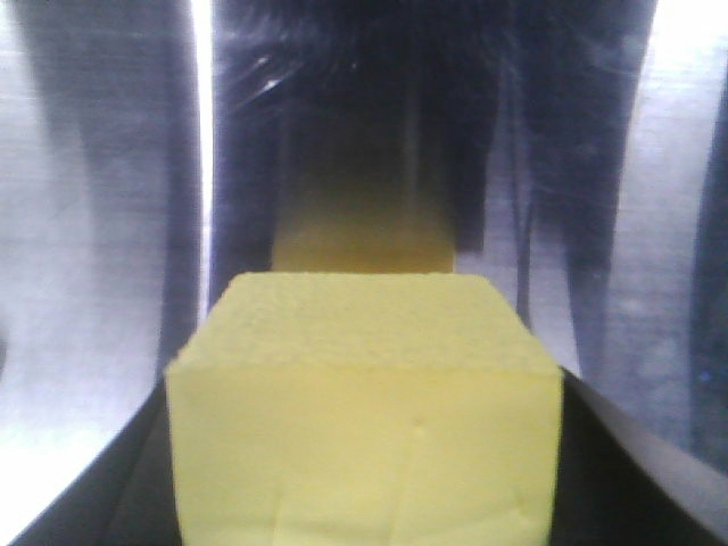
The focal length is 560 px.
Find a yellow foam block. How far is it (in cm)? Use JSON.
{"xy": [353, 410], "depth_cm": 7.4}
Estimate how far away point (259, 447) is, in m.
0.074
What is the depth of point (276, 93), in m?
0.141
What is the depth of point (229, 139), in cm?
14.4
